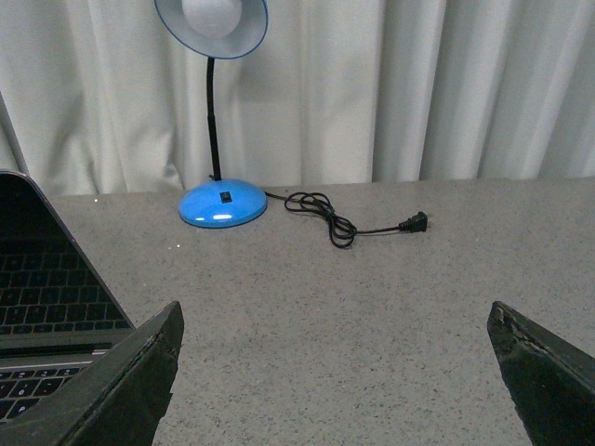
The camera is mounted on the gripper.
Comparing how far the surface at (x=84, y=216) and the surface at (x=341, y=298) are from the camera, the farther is the surface at (x=84, y=216).
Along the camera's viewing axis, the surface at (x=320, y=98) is 61.1 cm out.
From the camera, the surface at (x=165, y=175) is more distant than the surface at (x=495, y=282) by 21.6 cm.
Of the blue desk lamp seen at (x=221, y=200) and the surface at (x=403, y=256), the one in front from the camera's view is the surface at (x=403, y=256).
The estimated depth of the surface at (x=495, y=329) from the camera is 9.6 cm.
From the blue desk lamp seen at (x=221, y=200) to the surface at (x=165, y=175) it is 15.0 cm.
